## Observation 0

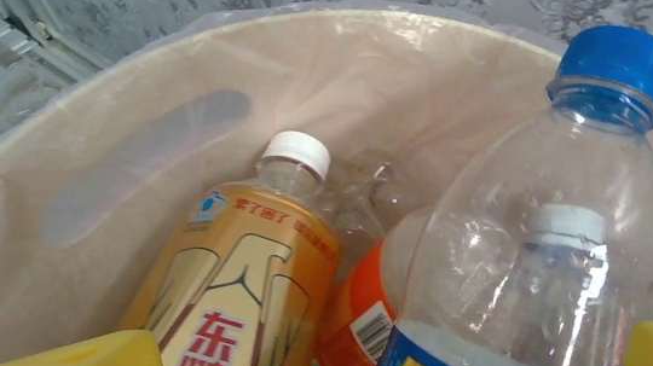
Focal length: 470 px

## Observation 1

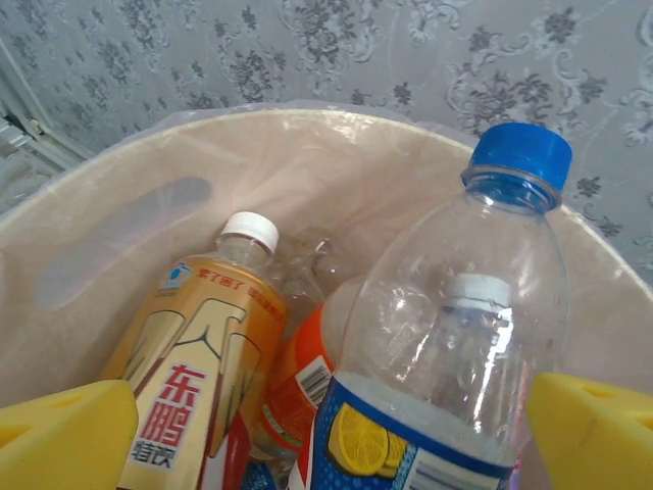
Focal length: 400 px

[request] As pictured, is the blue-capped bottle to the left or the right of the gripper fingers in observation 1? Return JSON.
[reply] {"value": "right"}
